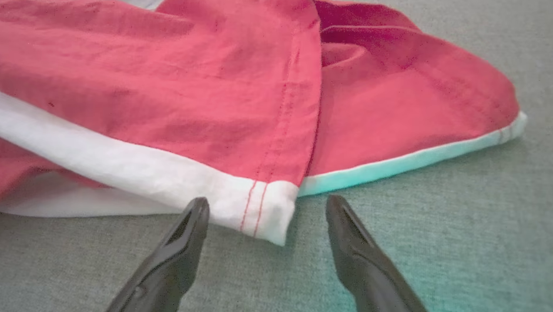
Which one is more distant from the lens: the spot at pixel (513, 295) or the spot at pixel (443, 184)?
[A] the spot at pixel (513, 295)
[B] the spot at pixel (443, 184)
B
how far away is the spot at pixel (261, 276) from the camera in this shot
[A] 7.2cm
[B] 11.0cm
B
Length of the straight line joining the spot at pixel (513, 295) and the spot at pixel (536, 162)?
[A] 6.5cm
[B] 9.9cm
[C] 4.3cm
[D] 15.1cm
A
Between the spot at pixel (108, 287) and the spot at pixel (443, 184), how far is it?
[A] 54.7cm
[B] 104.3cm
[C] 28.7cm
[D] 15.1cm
D
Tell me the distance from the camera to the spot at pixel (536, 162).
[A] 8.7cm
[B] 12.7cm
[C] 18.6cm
B
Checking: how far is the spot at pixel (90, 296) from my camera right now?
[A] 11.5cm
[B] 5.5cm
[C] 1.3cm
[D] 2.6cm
A
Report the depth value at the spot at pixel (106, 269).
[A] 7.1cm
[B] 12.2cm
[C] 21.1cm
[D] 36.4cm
B
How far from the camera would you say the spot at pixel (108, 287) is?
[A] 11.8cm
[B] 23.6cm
A
